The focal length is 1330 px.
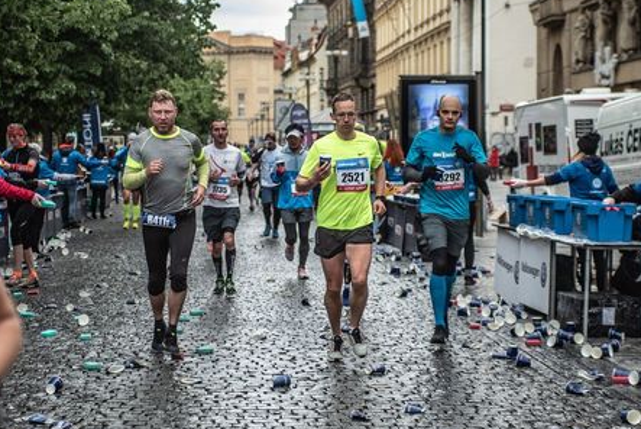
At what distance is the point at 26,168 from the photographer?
659 inches

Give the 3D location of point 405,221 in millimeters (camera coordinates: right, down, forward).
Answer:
(1342, 103, 21052)

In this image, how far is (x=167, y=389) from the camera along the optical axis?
8.90m

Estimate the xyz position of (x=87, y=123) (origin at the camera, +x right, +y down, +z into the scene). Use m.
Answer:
(-6.54, -2.54, 37.35)

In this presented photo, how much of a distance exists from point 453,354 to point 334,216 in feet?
4.70

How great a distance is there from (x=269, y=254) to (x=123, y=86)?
56.5 ft

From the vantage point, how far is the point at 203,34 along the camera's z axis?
48192 millimetres

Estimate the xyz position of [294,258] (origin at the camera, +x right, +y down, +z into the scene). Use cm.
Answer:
(-39, 66, 1994)

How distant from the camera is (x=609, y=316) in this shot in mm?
11627

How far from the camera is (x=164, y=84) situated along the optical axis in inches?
1727

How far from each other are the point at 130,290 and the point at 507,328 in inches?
203

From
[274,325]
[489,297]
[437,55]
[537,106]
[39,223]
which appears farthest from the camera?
[437,55]

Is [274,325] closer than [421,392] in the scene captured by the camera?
No

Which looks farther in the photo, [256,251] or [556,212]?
[256,251]

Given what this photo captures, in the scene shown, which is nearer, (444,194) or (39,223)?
(444,194)

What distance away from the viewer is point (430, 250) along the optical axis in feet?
36.5

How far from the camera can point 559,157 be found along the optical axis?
27.7 m

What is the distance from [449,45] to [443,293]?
2462 inches

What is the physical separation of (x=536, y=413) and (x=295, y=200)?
9680 mm

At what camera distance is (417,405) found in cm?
830

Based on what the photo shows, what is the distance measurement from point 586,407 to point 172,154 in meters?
3.85

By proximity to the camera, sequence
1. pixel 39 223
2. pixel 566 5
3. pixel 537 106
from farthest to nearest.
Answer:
1. pixel 566 5
2. pixel 537 106
3. pixel 39 223

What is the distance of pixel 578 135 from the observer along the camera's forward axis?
2646 cm
